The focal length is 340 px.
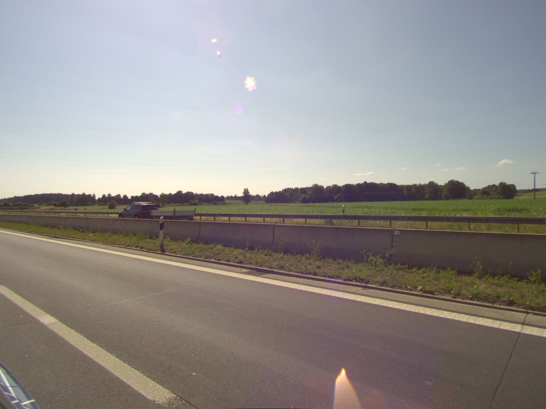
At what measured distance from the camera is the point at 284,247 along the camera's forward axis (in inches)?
368

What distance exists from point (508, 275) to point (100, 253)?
449 inches

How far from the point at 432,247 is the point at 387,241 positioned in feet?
3.17

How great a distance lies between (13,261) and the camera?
377 inches

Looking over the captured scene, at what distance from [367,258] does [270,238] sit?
308cm

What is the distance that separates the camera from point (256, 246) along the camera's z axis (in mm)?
10075

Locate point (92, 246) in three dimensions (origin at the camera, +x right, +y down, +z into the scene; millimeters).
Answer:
(-7259, 1652, 13622)

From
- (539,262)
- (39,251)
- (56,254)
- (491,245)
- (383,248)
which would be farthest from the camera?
(39,251)

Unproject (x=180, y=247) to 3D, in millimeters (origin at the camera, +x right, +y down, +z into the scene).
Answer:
(-3196, 1434, 11679)

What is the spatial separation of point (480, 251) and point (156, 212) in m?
22.5

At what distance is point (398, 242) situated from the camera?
744cm

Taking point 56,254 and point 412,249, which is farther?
point 56,254

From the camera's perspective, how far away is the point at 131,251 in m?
12.0

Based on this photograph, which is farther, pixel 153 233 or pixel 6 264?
pixel 153 233

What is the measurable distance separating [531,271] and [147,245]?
11.5 meters

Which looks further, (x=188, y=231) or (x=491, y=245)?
(x=188, y=231)

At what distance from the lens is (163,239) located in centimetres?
1326

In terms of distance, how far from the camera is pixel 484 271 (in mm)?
6290

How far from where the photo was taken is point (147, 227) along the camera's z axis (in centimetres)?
1452

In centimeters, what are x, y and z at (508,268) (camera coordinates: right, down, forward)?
(416, 109, 605)

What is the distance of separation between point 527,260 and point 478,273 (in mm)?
781

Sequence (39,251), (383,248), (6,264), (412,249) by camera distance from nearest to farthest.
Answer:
(412,249) → (383,248) → (6,264) → (39,251)

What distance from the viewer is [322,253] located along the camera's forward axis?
8.53 meters
